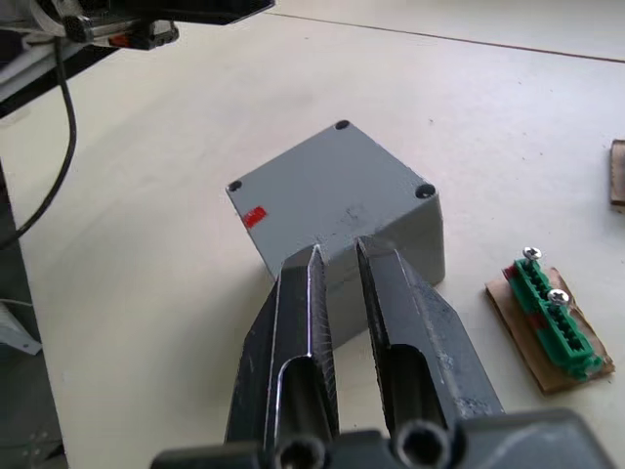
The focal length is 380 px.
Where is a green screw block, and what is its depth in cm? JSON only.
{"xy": [567, 347], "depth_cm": 13.3}
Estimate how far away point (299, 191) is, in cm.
16.5
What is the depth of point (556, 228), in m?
0.18
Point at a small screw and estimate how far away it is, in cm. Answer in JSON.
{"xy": [559, 297], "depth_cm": 14.4}
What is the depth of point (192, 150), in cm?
33.6
